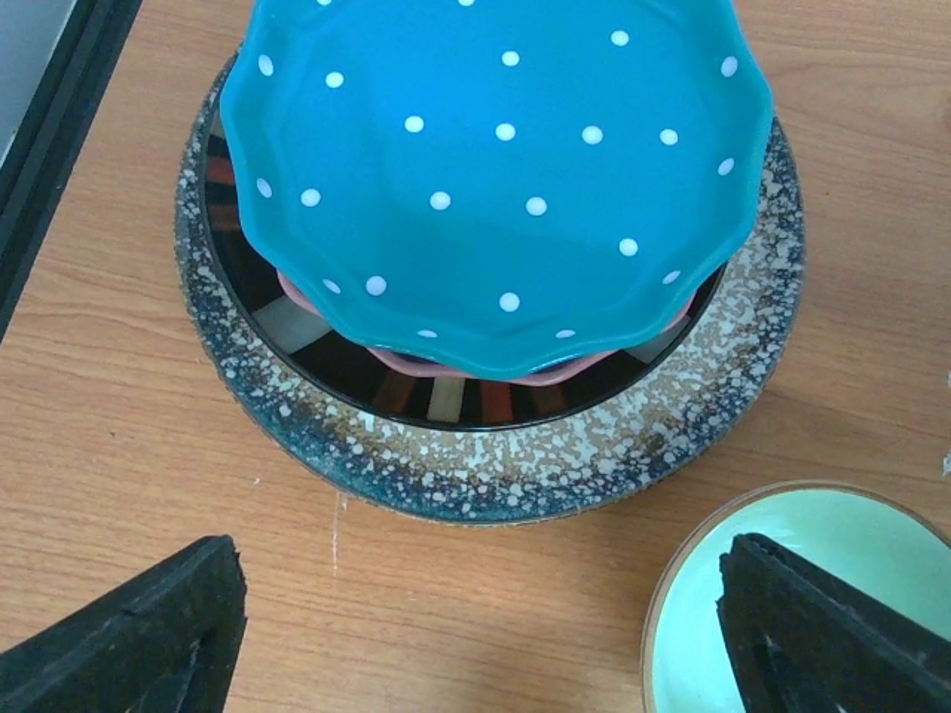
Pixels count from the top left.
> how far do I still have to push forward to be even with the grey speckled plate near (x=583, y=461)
12.6 cm
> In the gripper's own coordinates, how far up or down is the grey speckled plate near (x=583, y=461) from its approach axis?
Down 6.6 cm
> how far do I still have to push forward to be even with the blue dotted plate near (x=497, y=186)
15.2 cm
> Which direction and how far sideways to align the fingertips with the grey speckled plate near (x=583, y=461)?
Right 4.3 cm
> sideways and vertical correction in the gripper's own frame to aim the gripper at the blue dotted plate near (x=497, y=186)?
Right 0.7 cm / up 3.9 cm
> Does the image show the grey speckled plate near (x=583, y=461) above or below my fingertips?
Above
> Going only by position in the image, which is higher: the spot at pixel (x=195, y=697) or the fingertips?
The fingertips
